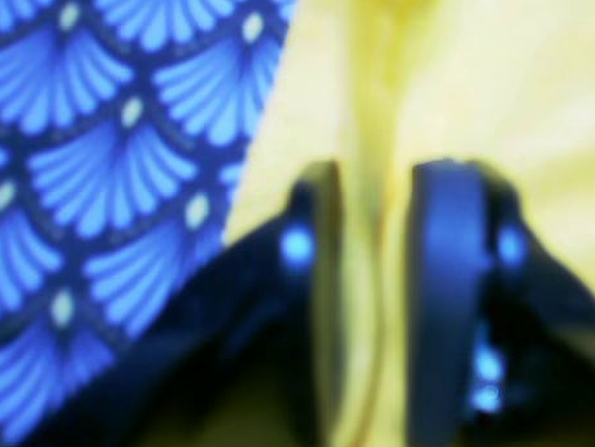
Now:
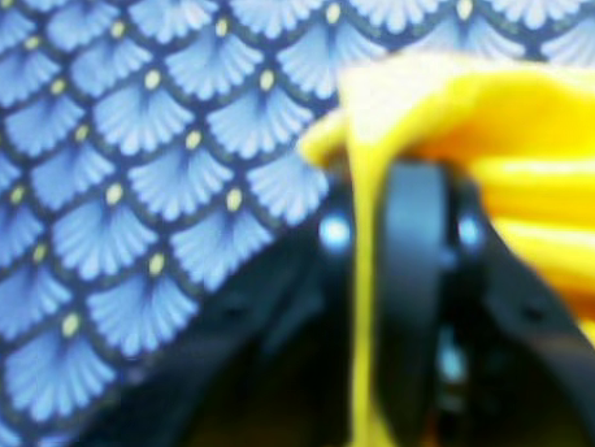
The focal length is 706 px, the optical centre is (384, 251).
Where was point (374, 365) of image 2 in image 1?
moved
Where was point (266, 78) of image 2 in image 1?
out of view
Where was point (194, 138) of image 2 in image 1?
out of view
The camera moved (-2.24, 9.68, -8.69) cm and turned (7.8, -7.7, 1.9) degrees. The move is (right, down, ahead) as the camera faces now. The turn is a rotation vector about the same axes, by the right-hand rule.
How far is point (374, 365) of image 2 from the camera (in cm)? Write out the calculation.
Same point in image 1: it moved, so can't triangulate
Depth by eye ≈ 9.8 cm
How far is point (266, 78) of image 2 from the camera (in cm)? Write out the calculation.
Same point in image 1: out of view, so can't triangulate
Depth by eye ≈ 21.1 cm
